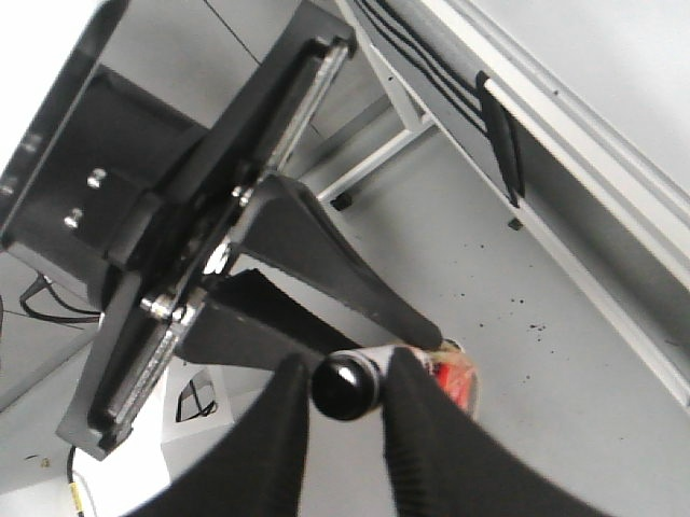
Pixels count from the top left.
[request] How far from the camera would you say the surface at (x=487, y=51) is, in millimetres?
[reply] 404 mm
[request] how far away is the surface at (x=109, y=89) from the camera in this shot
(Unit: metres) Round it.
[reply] 0.16 m
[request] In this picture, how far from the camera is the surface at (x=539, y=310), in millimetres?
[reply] 1086 mm
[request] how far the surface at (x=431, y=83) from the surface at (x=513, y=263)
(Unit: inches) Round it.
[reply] 24 in
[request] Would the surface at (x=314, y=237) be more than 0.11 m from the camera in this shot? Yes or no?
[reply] yes
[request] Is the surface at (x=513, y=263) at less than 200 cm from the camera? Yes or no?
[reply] yes
